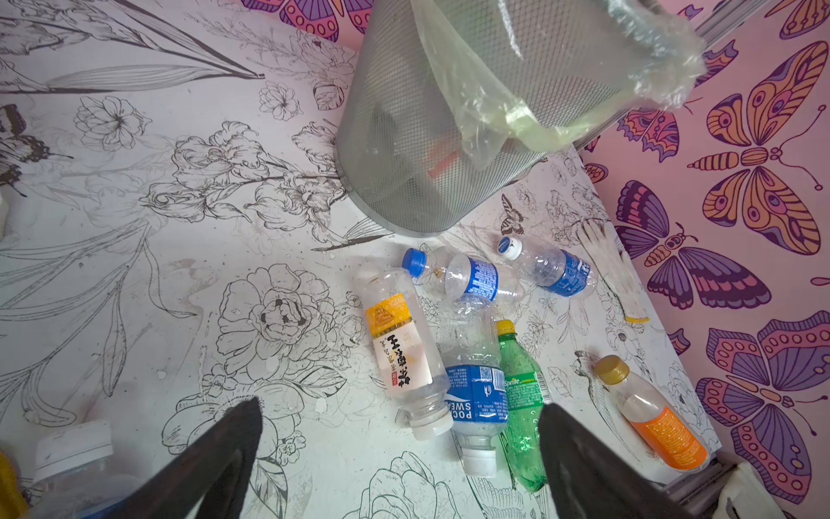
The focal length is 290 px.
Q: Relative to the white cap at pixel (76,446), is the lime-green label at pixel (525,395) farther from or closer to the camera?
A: farther
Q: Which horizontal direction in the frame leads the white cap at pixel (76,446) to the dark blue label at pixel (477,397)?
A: right
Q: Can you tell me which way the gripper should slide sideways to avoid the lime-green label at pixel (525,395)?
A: left
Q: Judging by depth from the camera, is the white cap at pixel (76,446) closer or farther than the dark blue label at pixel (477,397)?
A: closer
